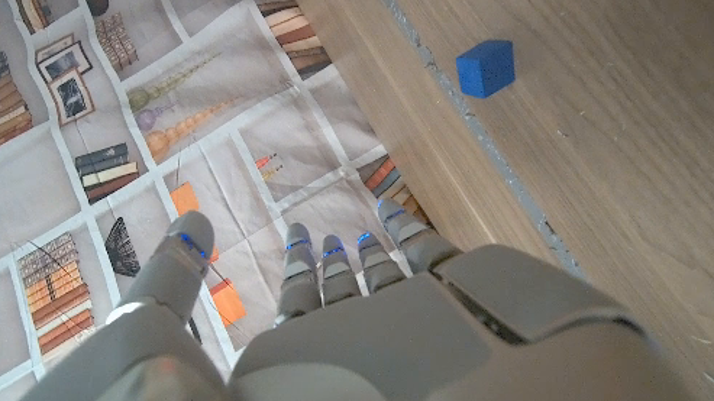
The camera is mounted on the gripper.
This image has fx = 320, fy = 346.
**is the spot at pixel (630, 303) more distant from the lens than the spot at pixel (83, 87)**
No

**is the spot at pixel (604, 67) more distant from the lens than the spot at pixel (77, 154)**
No

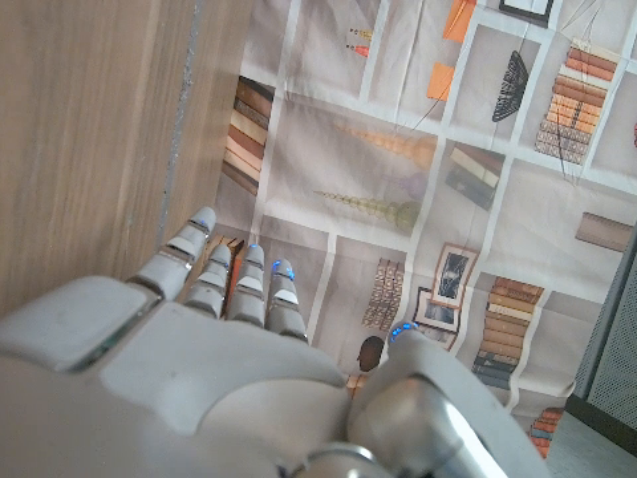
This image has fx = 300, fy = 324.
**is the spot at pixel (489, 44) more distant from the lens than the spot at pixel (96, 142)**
Yes

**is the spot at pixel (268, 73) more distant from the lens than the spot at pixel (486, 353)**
No

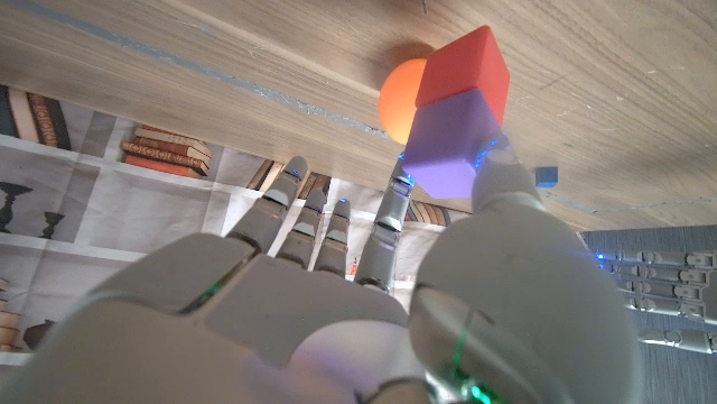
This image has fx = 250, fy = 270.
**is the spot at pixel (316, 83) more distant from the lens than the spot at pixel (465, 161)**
Yes

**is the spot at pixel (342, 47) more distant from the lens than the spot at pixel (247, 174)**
No

